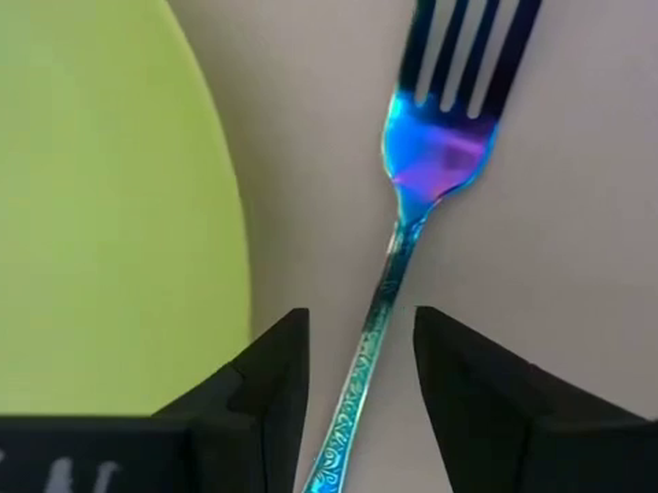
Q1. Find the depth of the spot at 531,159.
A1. 95 millimetres

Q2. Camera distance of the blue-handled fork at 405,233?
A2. 102 millimetres

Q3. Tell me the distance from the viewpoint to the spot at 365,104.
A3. 101 millimetres

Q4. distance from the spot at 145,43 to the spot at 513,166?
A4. 90 millimetres

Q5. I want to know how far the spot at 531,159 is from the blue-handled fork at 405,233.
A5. 31 millimetres

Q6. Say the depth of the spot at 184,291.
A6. 122 millimetres

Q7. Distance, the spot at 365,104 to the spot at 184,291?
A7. 69 millimetres

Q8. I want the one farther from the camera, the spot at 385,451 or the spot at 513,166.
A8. the spot at 385,451

